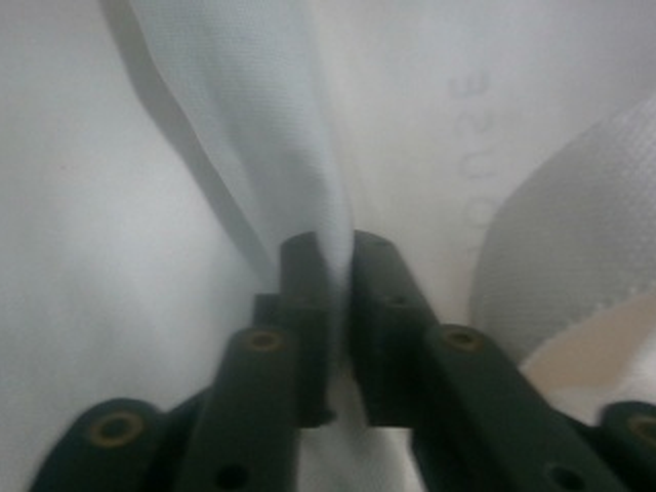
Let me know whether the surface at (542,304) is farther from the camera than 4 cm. yes
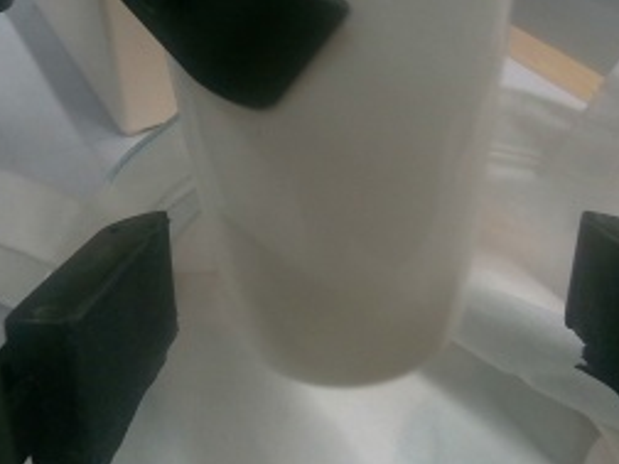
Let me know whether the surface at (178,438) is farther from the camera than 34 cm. no
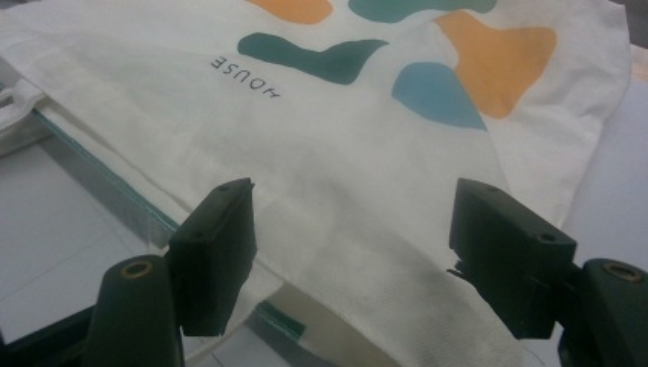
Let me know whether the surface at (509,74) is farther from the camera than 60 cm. no
